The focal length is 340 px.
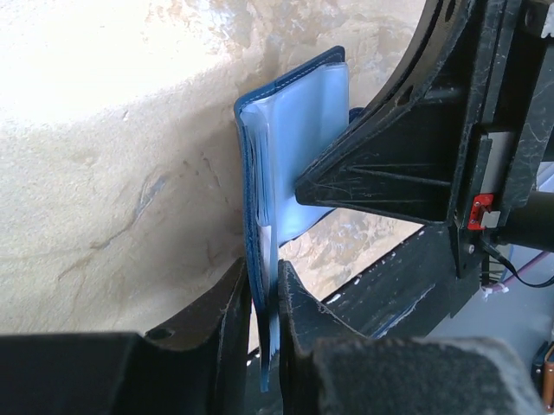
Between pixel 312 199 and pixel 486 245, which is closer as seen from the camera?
pixel 312 199

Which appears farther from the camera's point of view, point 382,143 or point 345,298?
point 345,298

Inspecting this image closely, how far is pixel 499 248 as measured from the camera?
0.384 m

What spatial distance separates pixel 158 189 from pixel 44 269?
5.8 centimetres

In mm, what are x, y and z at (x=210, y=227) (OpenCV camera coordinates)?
(-39, 9, 182)

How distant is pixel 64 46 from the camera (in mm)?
131

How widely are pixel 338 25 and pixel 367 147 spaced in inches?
4.05

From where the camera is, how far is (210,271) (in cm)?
18.7

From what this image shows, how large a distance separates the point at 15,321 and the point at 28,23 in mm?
116

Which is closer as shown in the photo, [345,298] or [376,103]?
[376,103]

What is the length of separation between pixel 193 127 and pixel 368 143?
0.280ft

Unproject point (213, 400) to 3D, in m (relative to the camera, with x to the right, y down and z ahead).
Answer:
(-0.013, 0.035, 0.061)

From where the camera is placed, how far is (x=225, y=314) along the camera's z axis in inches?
3.36

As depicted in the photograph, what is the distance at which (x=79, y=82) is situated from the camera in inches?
5.35

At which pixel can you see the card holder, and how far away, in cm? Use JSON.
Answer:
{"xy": [294, 130], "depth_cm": 17.0}

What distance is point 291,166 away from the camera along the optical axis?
0.582ft

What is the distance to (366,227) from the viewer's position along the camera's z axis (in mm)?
263

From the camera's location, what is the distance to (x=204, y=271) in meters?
0.185
